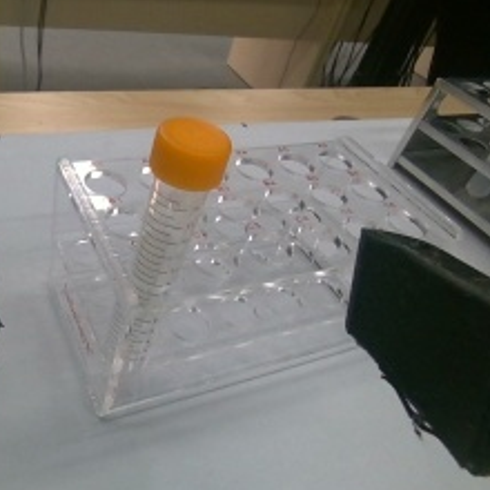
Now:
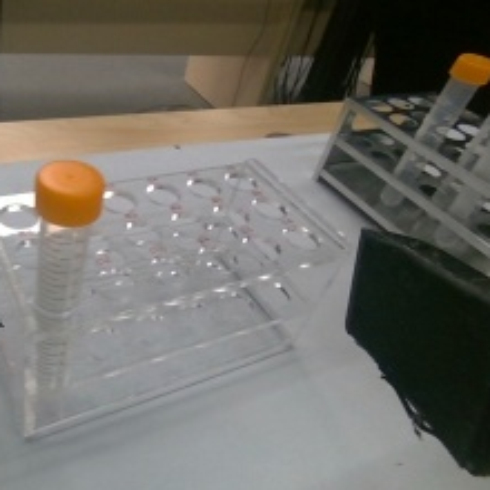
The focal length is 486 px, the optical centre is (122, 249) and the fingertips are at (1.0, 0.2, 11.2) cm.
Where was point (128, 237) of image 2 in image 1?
[221, 211]
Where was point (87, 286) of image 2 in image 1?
[187, 260]
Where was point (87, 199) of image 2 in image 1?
[214, 160]
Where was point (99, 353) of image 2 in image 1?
[185, 333]
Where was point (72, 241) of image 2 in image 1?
[187, 208]
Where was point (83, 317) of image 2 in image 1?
[177, 294]
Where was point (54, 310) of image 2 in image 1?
[154, 284]
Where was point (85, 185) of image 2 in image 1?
[212, 145]
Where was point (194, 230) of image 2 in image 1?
[290, 208]
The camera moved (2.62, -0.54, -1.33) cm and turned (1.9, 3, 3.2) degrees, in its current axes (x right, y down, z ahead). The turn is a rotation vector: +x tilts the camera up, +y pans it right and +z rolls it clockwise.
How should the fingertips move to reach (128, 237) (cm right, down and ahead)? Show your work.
Match in image 1: (221, 211)
Lens distortion: small
With the camera's turn undone = (221, 211) rotated by (-1.9, -3, -3.2) degrees = (193, 223)
Parallax in x = 193 − 128 = 65 px
Pixels from centre = 193 − 122 = 71 px
Depth = (focal length × move right − pixels from centre × move ahead) / parallax = (486 × 2.62 − 71 × (-1.33)) / 65 = (1273.32 − (-94.43)) / 65 = 1367.75 / 65 = 21.0 cm
Right of the camera = (x − centre x) × depth / focal length = (128 − 122) × 21.0 / 486 = 0.3 cm
Down from the camera = (y − centre y) × depth / focal length = (237 − 249) × 21.0 / 486 = -0.5 cm
Offset = (right, down, depth) − fingertips = (0.3, -0.5, 21.0) − (1.0, 0.2, 11.2) = (-0.7, -0.7, 9.8) cm
If I closed now, would that point be between the fingertips? no
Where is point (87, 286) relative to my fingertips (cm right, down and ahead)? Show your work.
Match in image 1: (187, 260)
Lens distortion: small
With the camera's turn undone = (187, 260) rotated by (-1.9, -3, -3.2) degrees = (162, 273)
Parallax in x = 162 − 87 = 75 px
Pixels from centre = 162 − 122 = 40 px
Depth = (focal length × move right − pixels from centre × move ahead) / parallax = (486 × 2.62 − 40 × (-1.33)) / 75 = (1273.32 − (-53.2)) / 75 = 1326.52 / 75 = 17.7 cm
Right of the camera = (x − centre x) × depth / focal length = (87 − 122) × 17.7 / 486 = -1.3 cm
Down from the camera = (y − centre y) × depth / focal length = (286 − 249) × 17.7 / 486 = 1.3 cm
Offset = (right, down, depth) − fingertips = (-1.3, 1.3, 17.7) − (1.0, 0.2, 11.2) = (-2.3, 1.1, 6.5) cm
If I closed now, would that point be between the fingertips? no
